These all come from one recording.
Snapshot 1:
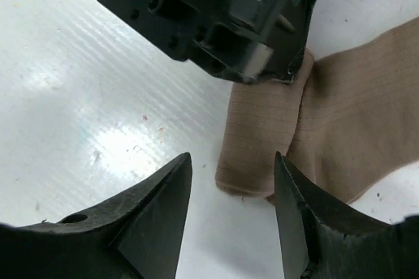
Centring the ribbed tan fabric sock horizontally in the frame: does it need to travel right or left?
Left

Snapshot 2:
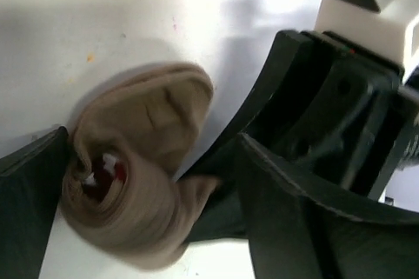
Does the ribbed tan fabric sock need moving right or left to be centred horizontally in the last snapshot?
Right

